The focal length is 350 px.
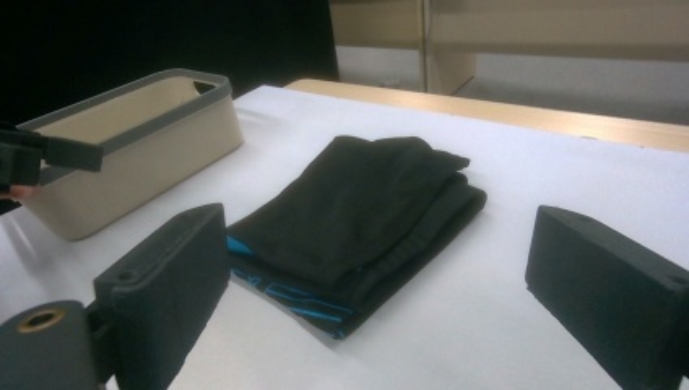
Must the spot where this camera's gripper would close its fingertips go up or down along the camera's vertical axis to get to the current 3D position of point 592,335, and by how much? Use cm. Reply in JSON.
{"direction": "down", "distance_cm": 2.3}

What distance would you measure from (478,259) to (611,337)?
0.699 feet

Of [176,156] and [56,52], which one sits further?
[56,52]

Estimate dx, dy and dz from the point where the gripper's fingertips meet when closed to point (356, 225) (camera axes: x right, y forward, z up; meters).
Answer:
(0.001, 0.166, -0.017)

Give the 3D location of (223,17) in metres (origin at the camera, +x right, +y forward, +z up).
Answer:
(-0.405, 1.181, 0.598)

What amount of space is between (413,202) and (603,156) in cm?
21.3

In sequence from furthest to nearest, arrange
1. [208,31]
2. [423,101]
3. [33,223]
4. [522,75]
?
[522,75] > [208,31] > [423,101] > [33,223]

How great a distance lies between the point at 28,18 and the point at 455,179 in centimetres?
118.6

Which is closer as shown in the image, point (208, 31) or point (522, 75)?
point (208, 31)

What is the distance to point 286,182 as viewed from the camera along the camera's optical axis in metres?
0.408

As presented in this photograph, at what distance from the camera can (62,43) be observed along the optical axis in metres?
0.975

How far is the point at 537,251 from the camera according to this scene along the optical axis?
3.45 inches

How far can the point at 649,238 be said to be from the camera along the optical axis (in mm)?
262

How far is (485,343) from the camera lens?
220mm

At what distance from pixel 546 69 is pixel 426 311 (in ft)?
7.947

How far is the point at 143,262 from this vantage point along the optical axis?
65 millimetres

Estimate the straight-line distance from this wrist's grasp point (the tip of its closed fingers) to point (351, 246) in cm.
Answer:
14.7

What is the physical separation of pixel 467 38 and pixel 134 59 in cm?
134.5

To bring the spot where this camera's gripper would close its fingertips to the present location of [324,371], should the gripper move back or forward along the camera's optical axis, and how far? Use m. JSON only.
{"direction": "forward", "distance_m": 0.111}

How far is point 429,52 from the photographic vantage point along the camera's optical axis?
1.771m

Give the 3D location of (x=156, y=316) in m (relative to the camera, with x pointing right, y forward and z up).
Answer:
(-0.034, 0.063, -0.022)

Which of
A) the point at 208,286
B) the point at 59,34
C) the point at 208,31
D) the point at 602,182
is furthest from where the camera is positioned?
the point at 208,31

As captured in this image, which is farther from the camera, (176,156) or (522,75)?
(522,75)

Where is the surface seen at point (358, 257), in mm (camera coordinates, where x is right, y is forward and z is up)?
(10, 246, -44)

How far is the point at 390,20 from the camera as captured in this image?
1.737m

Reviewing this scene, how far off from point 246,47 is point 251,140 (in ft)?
2.949

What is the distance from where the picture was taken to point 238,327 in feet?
0.856
